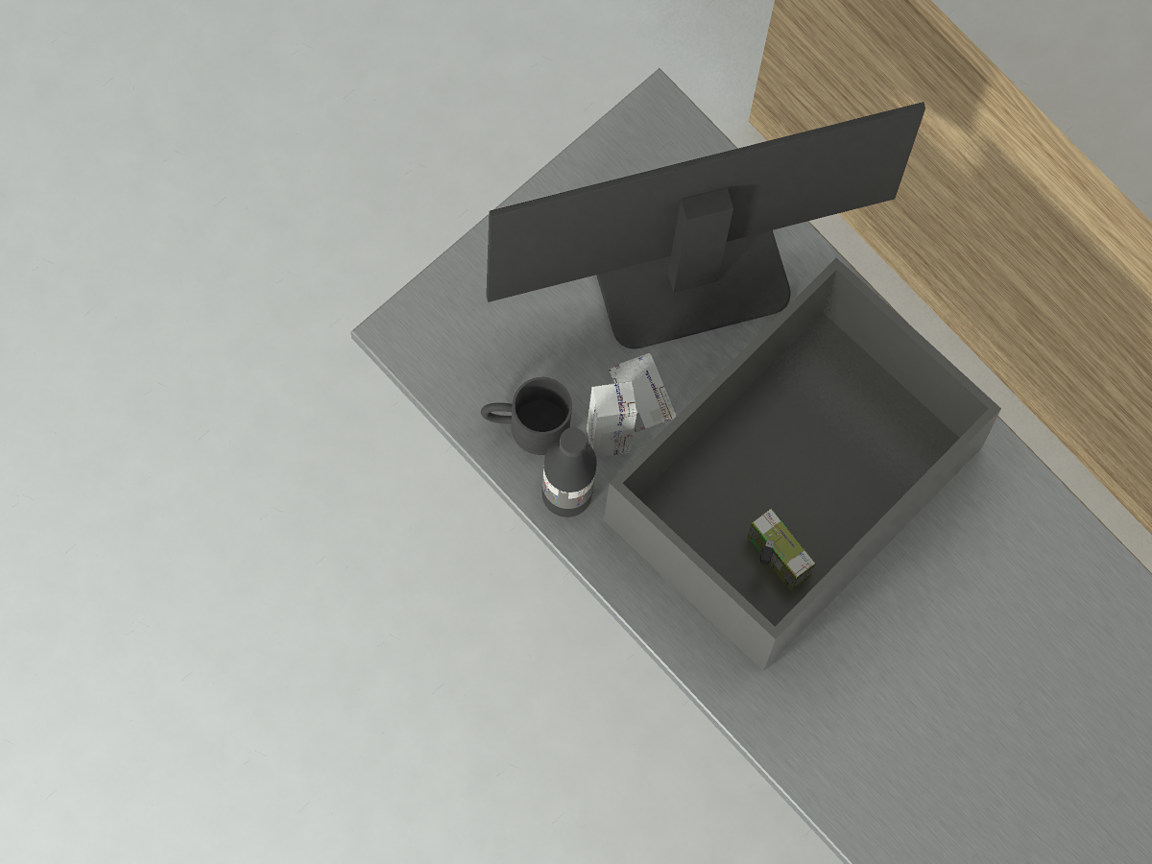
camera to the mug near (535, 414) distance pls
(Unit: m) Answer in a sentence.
Relative to the camera, the mug near (535, 414) sits at a depth of 4.62 metres.

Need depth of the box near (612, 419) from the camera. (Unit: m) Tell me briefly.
The box near (612, 419) sits 4.46 metres from the camera.

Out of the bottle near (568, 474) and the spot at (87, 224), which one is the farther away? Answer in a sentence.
Out of the bottle near (568, 474) and the spot at (87, 224), the one further from the camera is the spot at (87, 224).

